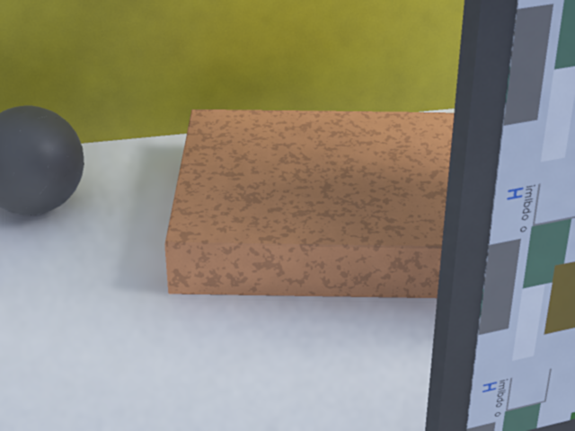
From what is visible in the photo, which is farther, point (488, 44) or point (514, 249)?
point (514, 249)

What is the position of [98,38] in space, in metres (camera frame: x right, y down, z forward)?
(-0.104, -0.098, 0.631)

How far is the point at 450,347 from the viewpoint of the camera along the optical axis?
308mm

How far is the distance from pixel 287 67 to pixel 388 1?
0.227 feet

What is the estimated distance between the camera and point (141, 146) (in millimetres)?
662

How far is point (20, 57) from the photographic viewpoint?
0.629 m

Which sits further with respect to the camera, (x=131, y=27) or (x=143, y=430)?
(x=131, y=27)

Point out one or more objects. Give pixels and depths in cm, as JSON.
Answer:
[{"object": "ball", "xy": [37, 160], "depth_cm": 56.8}]

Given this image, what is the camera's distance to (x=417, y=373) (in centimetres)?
50.1

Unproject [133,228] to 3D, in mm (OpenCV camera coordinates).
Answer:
(-80, 7, 593)

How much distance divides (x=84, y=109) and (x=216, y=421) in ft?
0.805

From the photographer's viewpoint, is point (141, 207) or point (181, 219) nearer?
point (181, 219)

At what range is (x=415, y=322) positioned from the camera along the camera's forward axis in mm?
530

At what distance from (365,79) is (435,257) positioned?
17.9cm

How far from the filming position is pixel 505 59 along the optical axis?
262 millimetres

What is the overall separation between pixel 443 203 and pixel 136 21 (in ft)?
0.661

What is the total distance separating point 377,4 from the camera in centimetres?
65.1

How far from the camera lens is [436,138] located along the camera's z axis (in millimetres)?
609
